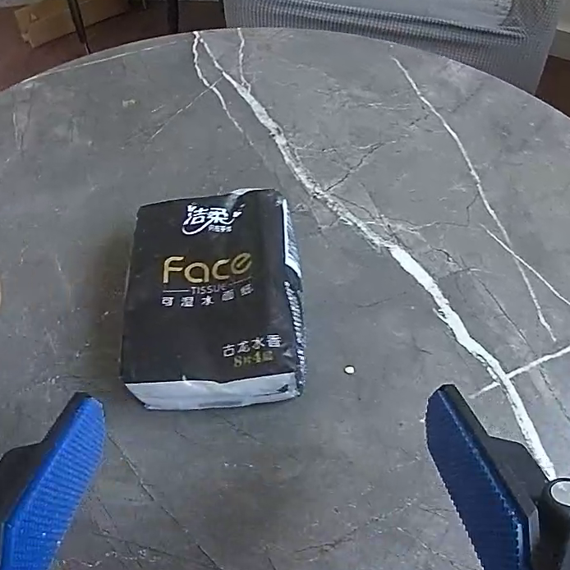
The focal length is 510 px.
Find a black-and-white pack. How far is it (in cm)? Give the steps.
Position in the image: (212, 310)
Endpoints: (125, 305), (300, 295)
Span in the image = √((300 − 125)² + (305 − 295)²) = 175 px
Real span ≈ 5.5 cm
Distance from the camera = focal length × real span / span in the image = 510 × 5.5 / 175 = 16.0 cm
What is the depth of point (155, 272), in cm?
16.3
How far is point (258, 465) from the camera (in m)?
0.140
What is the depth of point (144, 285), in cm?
16.0
